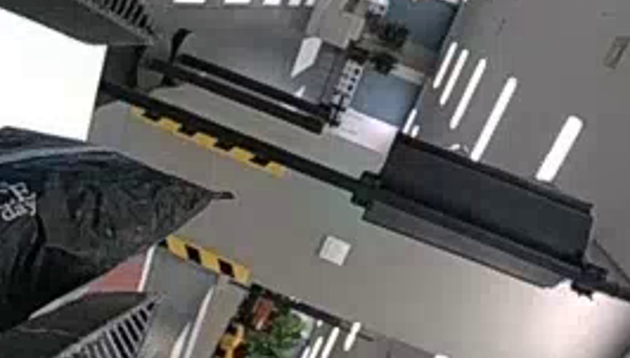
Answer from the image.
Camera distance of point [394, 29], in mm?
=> 11965 millimetres
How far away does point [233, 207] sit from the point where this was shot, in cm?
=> 255.3 centimetres
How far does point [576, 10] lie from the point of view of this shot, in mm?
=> 4982 millimetres
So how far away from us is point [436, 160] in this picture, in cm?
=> 168.2 centimetres
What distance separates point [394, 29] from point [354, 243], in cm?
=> 1035.6 centimetres
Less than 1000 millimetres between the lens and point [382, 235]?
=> No
